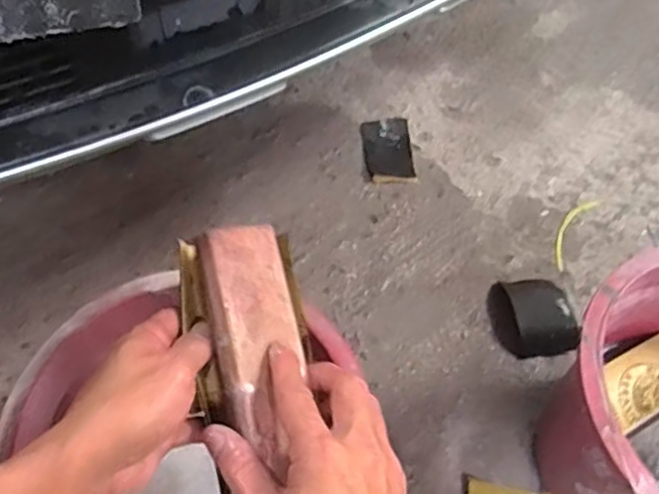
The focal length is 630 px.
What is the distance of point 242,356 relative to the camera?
377mm

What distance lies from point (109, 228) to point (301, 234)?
254mm

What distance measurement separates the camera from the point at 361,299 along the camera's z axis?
0.795 meters

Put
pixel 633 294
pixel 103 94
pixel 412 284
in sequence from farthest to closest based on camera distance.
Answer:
pixel 412 284 > pixel 633 294 > pixel 103 94

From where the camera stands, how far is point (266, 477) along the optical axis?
0.344 m

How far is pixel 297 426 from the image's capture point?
0.337 meters

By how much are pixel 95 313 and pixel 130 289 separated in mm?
34

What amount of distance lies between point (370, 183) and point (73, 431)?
2.144ft

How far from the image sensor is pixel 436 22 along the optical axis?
113.4 centimetres

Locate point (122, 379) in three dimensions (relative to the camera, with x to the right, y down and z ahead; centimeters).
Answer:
(-10.9, 7.0, 33.0)

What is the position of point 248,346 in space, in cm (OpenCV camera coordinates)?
(-4.9, 6.0, 38.0)

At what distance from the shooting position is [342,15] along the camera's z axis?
0.564 meters

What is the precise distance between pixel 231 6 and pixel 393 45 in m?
0.637

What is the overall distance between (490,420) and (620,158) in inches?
19.14

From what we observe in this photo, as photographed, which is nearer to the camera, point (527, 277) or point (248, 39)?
point (248, 39)

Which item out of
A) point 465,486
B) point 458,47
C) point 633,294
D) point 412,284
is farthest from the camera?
point 458,47

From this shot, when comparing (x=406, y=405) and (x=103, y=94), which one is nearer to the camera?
(x=103, y=94)

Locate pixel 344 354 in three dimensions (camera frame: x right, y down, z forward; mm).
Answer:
(12, 88, 517)

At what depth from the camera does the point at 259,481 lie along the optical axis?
34.2cm

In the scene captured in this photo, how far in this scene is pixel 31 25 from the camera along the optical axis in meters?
0.288

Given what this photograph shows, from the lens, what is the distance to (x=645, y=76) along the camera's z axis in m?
1.078

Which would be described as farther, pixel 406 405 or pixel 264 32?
pixel 406 405

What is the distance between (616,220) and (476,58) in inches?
14.84
